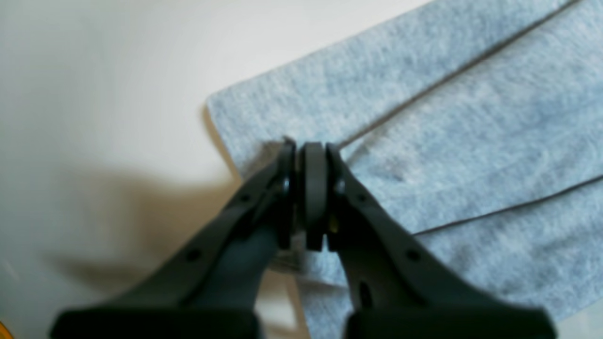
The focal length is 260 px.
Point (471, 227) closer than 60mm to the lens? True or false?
False.
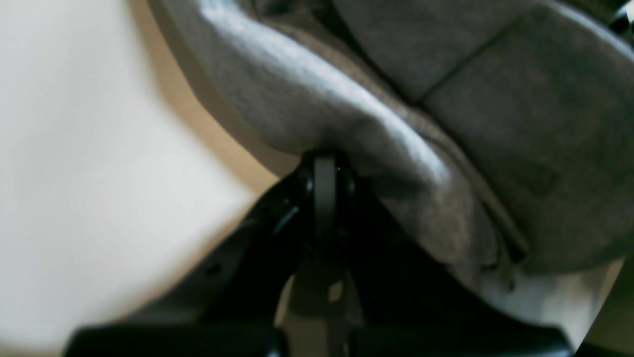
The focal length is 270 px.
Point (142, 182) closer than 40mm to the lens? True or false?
False.
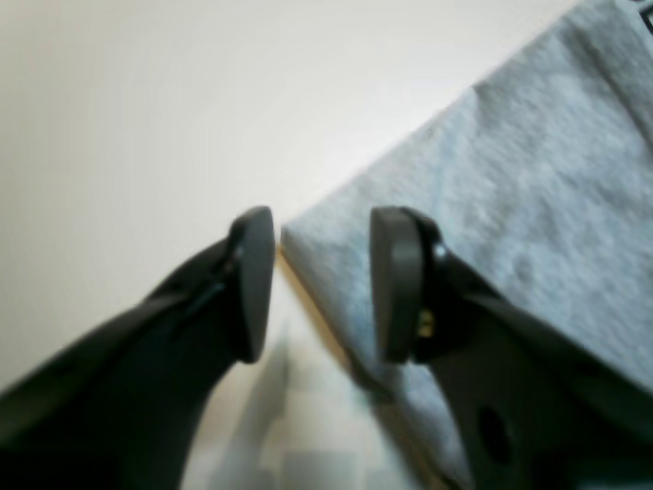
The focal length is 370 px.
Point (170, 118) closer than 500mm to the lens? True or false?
True.
